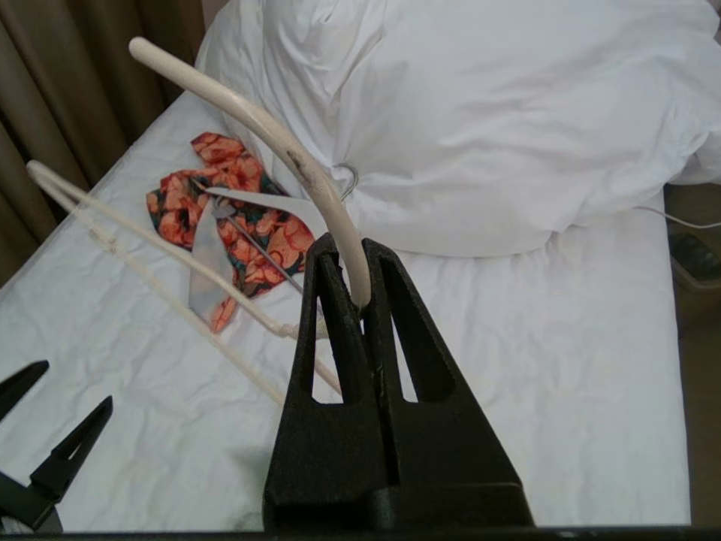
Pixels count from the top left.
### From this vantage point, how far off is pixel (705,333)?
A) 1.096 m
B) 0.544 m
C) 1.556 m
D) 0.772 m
C

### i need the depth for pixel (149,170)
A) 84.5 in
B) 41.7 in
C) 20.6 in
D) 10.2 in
B

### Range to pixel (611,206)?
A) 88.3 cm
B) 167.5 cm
A

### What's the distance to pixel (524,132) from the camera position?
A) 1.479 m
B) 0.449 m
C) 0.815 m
C

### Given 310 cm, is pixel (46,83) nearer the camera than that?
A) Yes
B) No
A

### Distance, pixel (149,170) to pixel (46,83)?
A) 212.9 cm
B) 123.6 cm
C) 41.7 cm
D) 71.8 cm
D

